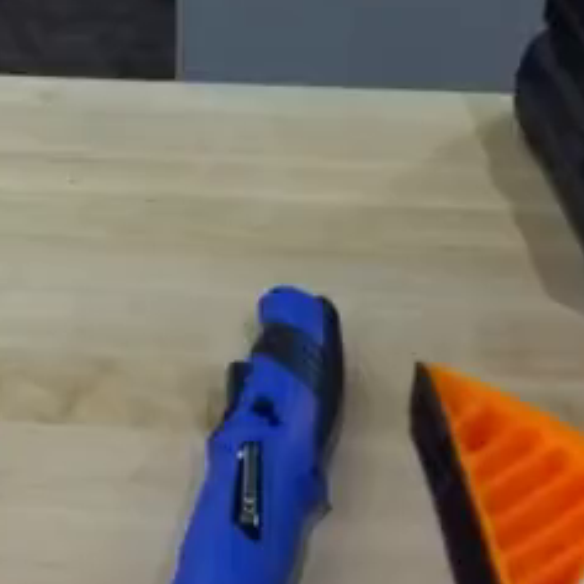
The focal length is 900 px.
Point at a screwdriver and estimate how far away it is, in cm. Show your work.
Location: (269, 442)
Opposite edges: (204, 475), (323, 506)
Size in the image = sqrt((323 - 204)^2 + (506 - 475)^2) = 123 px
Real size ≈ 5.7 cm
Depth = focal length * real size / size in the image = 900 * 5.7 / 123 = 41.7 cm
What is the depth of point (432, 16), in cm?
145.8
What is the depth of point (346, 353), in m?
0.489
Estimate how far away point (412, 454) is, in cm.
44.7
